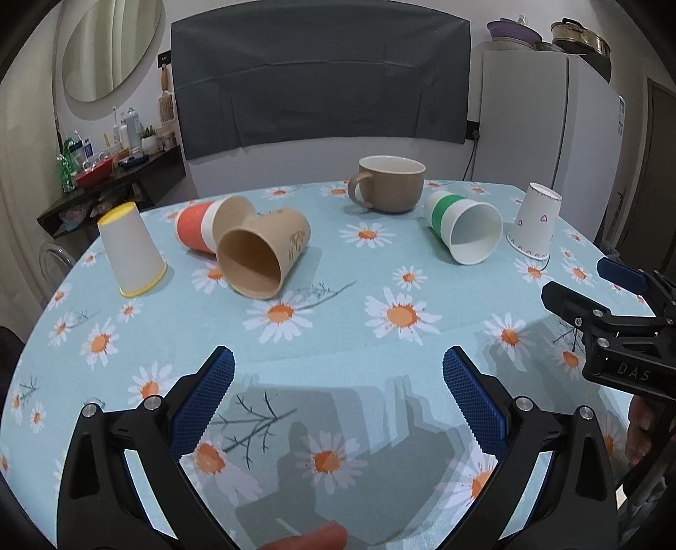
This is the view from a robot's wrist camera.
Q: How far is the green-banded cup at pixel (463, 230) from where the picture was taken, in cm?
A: The camera is separated from the green-banded cup at pixel (463, 230) by 29.6 cm.
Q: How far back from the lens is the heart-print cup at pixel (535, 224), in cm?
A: From the viewpoint of this photo, the heart-print cup at pixel (535, 224) is 26.5 cm away.
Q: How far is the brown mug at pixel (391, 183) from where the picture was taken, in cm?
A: The estimated depth of the brown mug at pixel (391, 183) from the camera is 32.4 cm.
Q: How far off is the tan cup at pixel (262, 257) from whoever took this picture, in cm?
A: The camera is separated from the tan cup at pixel (262, 257) by 26.3 cm.
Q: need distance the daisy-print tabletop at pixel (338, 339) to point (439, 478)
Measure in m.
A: The distance of the daisy-print tabletop at pixel (338, 339) from point (439, 478) is about 0.127 m.
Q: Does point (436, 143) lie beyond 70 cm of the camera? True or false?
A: True.
